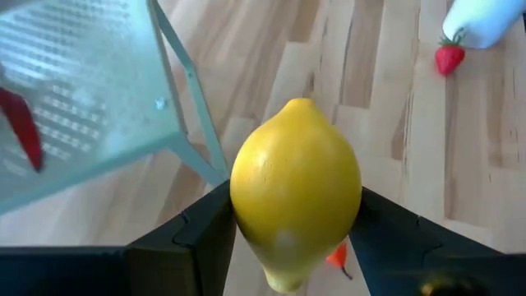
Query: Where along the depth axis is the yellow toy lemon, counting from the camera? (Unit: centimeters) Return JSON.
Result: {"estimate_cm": 7.6}
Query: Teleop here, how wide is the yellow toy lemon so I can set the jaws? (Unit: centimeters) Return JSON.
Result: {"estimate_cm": 4.4}
